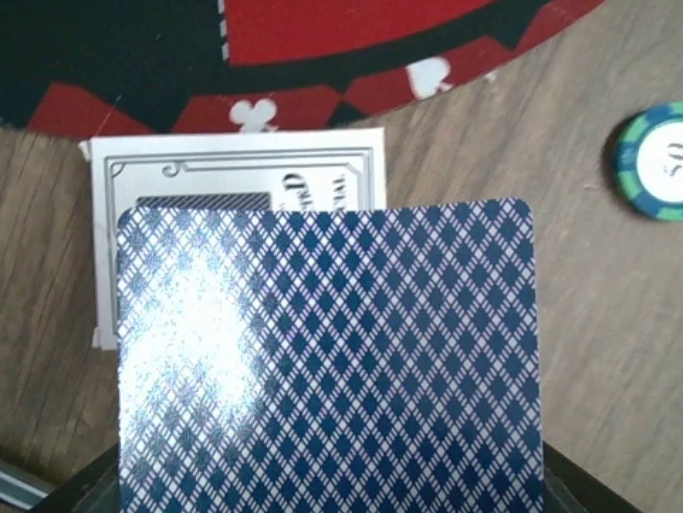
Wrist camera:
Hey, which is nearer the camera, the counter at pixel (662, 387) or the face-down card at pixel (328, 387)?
The face-down card is nearer.

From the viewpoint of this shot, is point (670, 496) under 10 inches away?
Yes.

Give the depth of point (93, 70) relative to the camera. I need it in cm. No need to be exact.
Roughly 18 centimeters from the viewpoint.

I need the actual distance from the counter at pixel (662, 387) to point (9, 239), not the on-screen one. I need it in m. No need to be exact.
Straight line: 0.23 meters.

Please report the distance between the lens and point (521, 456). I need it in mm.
About 72 millimeters.

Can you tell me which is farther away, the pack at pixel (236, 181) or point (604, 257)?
Point (604, 257), by depth.

